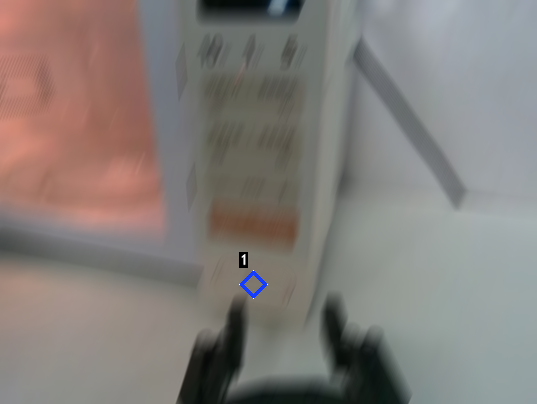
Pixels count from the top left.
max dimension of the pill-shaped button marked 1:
58 mm
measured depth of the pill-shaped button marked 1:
233 mm
